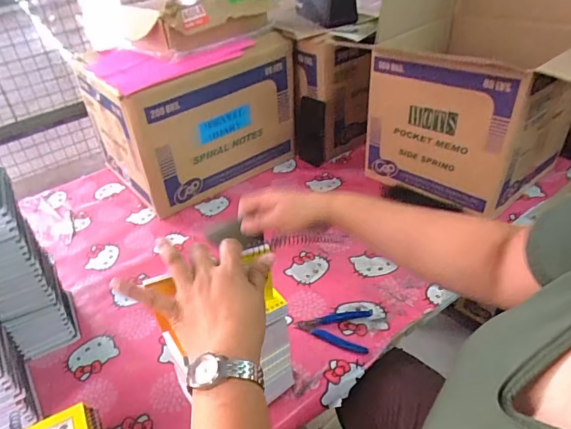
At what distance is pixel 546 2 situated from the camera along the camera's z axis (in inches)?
42.02

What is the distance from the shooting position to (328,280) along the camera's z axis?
2.539 feet

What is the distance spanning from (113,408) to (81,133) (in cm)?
161.7

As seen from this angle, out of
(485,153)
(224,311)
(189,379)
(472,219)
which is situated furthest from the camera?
(485,153)

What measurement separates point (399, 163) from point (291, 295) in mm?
402

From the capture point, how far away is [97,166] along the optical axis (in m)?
2.015

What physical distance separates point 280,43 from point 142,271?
57.8cm

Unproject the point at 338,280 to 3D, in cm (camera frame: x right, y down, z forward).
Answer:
(9.5, 12.2, 76.9)

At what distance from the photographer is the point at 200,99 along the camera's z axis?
0.876m

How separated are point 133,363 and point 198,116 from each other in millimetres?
511

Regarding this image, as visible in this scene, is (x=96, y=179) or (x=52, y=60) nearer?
(x=96, y=179)

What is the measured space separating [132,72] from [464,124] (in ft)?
2.071

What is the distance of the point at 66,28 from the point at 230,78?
119.0cm

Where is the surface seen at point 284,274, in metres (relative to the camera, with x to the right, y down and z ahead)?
(-0.003, 0.114, 0.787)

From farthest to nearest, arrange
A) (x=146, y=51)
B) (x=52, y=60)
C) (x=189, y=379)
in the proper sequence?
(x=52, y=60) > (x=146, y=51) > (x=189, y=379)

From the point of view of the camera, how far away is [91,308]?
2.435 feet

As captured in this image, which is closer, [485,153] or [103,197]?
[485,153]

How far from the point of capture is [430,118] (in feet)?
2.803

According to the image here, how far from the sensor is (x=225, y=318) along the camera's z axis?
1.137 ft

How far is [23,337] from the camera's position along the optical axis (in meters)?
0.625

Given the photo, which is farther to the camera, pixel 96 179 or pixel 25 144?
pixel 25 144

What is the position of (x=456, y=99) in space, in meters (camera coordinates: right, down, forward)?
(0.301, -0.202, 0.798)

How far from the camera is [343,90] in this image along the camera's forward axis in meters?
1.048
